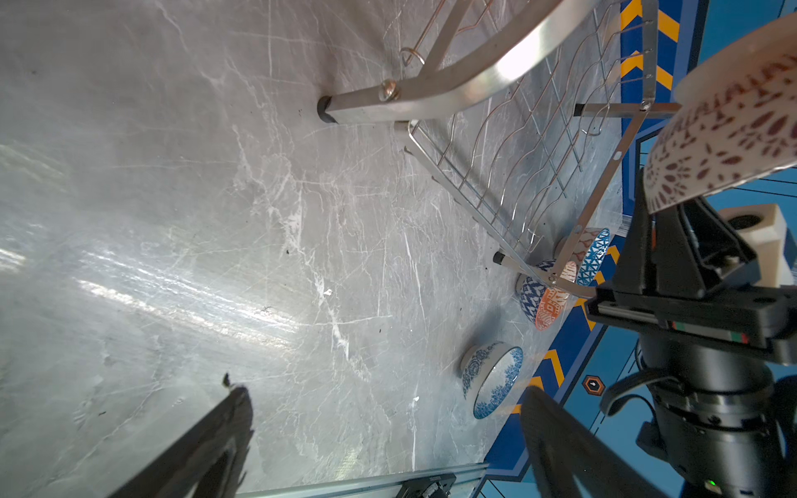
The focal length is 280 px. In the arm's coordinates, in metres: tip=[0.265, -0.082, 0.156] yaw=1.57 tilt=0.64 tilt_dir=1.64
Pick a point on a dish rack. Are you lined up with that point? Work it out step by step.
Dish rack: pixel (502, 113)
Where the gripper would land if it went straight down: (263, 248)
Offset right in the image ≈ 0.264 m
Offset up in the image ≈ 0.083 m
Image right, in the arm's axes = (cos(yaw), sin(yaw)) = (cos(1.57), sin(1.57)) = (0.001, 1.000)
Image up, in the arm's axes = (-sin(yaw), cos(yaw)) = (-1.000, 0.001)
Move = offset right × image right + offset up × image up = 0.264 × (0.001, 1.000) + 0.083 × (-1.000, 0.001) = (-0.083, 0.264) m
New position = tip + move = (0.265, -0.082) + (-0.083, 0.264) = (0.182, 0.182) m
Length of the move = √((-0.083)² + 0.264²) = 0.277 m
Lined up (within 0.02 m)? 0.277 ≥ 0.02, so no
